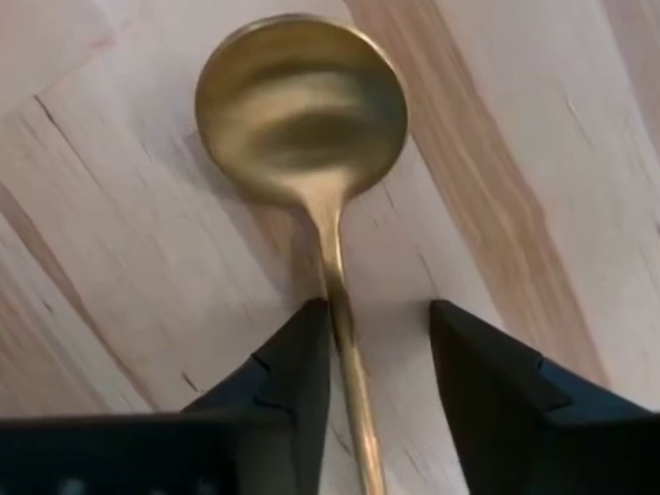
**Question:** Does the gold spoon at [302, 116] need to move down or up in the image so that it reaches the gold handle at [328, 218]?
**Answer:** down

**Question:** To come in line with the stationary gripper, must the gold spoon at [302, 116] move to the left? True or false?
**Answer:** false

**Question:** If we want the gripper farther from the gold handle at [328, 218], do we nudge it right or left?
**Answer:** right

